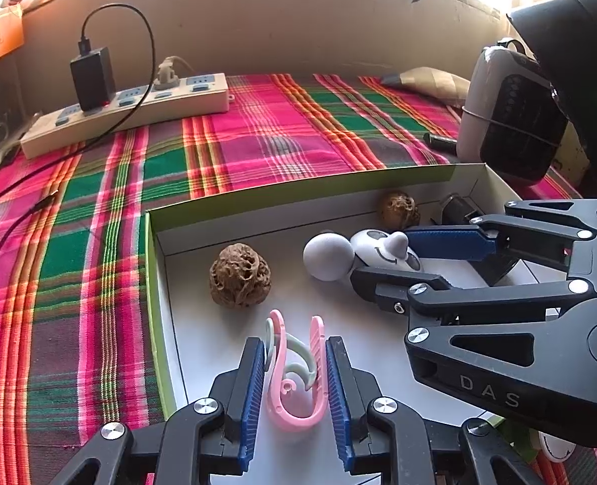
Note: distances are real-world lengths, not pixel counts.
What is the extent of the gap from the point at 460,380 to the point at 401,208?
0.379 ft

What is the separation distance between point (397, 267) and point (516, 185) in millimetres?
228

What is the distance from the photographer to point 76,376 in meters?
0.11

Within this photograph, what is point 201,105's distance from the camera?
0.952ft

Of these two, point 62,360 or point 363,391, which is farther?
point 62,360

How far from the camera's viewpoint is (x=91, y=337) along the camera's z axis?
127mm

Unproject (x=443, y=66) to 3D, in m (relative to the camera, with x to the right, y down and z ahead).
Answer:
(0.295, -0.368, 0.511)

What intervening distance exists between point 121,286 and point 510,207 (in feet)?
0.71

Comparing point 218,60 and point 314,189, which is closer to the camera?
point 314,189

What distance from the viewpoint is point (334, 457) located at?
10.3cm

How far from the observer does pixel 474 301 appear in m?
0.09

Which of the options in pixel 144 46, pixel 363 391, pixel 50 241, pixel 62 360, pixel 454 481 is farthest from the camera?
pixel 144 46

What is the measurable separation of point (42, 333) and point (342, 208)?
19.2 centimetres

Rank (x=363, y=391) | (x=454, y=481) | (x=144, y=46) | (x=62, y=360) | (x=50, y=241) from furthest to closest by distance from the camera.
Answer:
(x=144, y=46) > (x=50, y=241) > (x=62, y=360) > (x=363, y=391) > (x=454, y=481)

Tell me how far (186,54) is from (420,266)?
0.47 meters

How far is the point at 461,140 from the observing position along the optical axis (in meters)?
0.25

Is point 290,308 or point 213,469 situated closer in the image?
point 213,469

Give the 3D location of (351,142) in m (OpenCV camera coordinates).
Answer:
(0.048, -0.091, 0.269)

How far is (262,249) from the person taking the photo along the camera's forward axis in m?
0.17

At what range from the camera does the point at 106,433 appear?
0.06 metres

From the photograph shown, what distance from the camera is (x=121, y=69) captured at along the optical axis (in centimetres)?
37.7

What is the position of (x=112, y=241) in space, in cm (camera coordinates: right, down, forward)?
(-11.7, -0.3, 17.0)

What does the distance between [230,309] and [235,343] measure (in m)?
0.02
